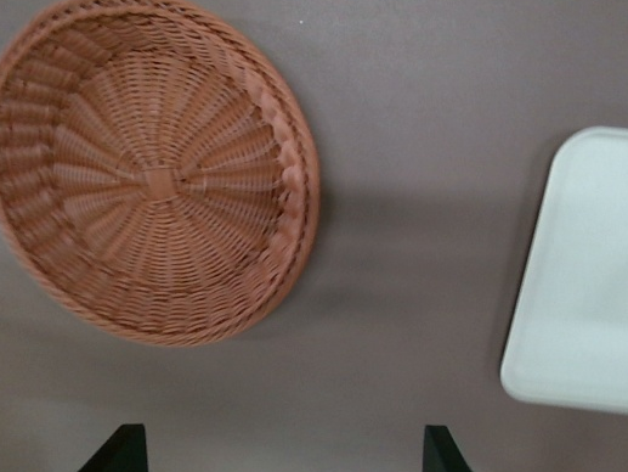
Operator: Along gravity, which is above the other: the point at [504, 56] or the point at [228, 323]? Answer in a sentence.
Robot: The one that's higher is the point at [228, 323].
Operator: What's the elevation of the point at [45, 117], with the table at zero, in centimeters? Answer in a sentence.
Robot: Relative to the table, the height of the point at [45, 117] is 2.2 centimetres.
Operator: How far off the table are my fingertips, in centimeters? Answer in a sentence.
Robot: The tool tip's height over the table is 30.2 centimetres.
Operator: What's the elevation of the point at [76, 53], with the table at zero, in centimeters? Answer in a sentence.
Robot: Relative to the table, the height of the point at [76, 53] is 3.0 centimetres.
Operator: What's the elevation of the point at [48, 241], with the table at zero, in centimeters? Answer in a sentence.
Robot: The point at [48, 241] is 3.3 centimetres above the table.
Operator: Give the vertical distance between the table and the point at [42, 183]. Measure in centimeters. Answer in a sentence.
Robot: Measured up from the table, the point at [42, 183] is at 2.3 centimetres.
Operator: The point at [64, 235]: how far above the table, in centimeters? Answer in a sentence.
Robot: Measured up from the table, the point at [64, 235] is at 2.2 centimetres.
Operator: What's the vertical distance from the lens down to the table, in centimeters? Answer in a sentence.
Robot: The lens's height over the table is 43.6 centimetres.
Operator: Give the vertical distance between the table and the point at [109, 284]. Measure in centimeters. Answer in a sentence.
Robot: Measured up from the table, the point at [109, 284] is at 2.5 centimetres.
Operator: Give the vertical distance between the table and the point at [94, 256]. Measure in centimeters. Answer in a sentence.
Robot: Measured up from the table, the point at [94, 256] is at 1.6 centimetres.
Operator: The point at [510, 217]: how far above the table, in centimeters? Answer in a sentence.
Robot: Relative to the table, the height of the point at [510, 217] is 0.0 centimetres.
